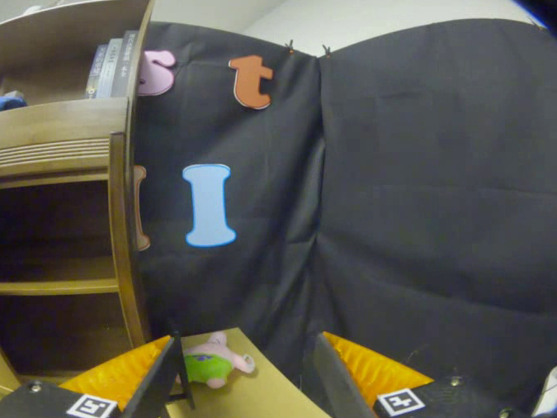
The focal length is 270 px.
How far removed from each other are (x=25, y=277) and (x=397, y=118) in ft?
3.73

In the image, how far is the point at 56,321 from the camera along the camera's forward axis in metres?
0.55

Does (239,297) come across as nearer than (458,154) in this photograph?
No

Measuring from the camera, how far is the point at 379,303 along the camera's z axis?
31.87 inches

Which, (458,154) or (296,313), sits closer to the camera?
(458,154)

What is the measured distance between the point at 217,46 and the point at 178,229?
2.910 ft

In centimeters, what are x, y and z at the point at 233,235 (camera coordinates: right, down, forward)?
(-15.9, 10.9, 94.0)

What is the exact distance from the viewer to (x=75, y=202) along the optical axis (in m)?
0.59

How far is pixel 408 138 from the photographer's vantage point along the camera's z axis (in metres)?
0.76

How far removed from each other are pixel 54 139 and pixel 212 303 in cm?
82.1

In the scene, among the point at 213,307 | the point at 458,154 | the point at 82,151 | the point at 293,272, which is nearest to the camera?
the point at 82,151

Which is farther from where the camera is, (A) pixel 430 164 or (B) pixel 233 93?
(B) pixel 233 93

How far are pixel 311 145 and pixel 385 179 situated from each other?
373 mm

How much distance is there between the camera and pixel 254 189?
3.192 feet

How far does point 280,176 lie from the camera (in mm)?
1014

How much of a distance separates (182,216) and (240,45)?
897 mm

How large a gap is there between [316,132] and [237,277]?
73.9 cm

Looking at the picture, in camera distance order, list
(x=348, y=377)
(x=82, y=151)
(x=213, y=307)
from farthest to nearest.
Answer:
(x=213, y=307)
(x=82, y=151)
(x=348, y=377)

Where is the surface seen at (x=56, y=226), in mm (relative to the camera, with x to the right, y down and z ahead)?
(-628, 43, 562)

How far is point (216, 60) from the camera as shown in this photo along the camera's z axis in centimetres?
92.2

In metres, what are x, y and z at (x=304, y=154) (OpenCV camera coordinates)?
(0.111, -0.254, 1.061)

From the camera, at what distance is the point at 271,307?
103.2 centimetres

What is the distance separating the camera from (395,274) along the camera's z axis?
2.559 feet
